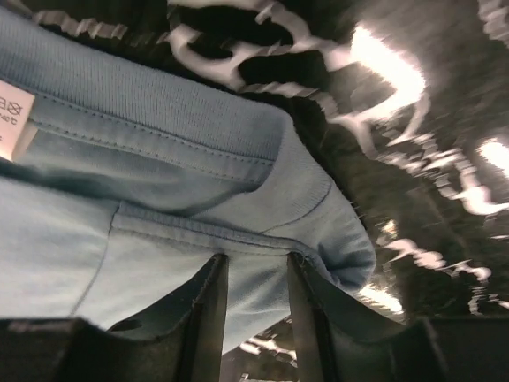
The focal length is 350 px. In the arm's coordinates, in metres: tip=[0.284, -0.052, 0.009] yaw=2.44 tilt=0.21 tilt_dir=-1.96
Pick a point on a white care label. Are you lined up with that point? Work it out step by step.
White care label: at (1, 110)
Going straight down, the gripper lands at: (257, 261)
Offset right in the image ≈ -0.076 m
Offset up in the image ≈ 0.070 m
Image right, in the arm's axes = (cos(yaw), sin(yaw)) = (cos(2.44), sin(2.44)) = (-0.764, 0.645)
Image up, in the arm's axes = (-sin(yaw), cos(yaw)) = (-0.645, -0.764)
Move = offset right × image right + offset up × image up = -0.076 × (-0.764, 0.645) + 0.070 × (-0.645, -0.764) = (0.013, -0.103) m
New position = tip + move = (0.284, -0.052) + (0.013, -0.103) = (0.297, -0.155) m
Distance to move = √(0.013² + (-0.103)²) = 0.104 m
Lined up (within 0.02 m)? 0.104 ≥ 0.02, so no
